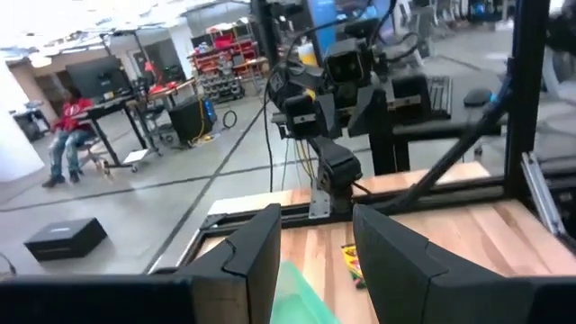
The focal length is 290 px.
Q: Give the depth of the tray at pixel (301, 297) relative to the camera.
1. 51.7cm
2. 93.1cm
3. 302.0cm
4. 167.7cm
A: 1. 51.7cm
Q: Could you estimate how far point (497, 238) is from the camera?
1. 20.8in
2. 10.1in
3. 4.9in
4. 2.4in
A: 1. 20.8in
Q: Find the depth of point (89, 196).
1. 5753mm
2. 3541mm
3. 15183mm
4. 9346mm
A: 2. 3541mm
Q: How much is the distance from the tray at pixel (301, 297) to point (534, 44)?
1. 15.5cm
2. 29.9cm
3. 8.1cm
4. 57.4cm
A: 4. 57.4cm
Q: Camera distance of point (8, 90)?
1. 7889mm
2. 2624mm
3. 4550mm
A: 3. 4550mm
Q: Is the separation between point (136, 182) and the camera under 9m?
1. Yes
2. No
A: 1. Yes
